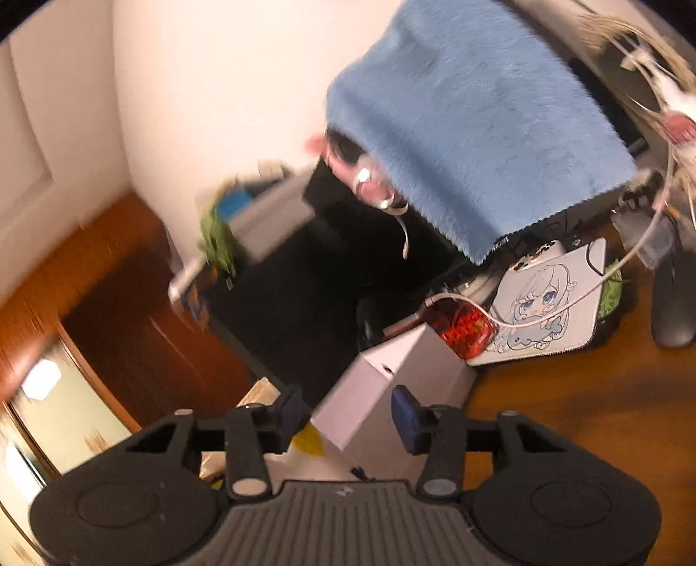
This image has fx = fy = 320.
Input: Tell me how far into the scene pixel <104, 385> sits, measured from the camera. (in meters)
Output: Somewhere near 1.537 meters.
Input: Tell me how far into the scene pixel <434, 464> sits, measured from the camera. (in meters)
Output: Somewhere near 0.064 meters.
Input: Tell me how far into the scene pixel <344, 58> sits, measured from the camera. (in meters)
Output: Somewhere near 0.522 meters.
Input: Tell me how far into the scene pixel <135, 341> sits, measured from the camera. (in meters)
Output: Somewhere near 2.219 meters.
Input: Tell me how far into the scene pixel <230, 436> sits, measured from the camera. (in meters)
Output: Somewhere near 0.074 meters.
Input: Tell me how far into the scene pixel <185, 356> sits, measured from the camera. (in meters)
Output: Somewhere near 2.373 meters.
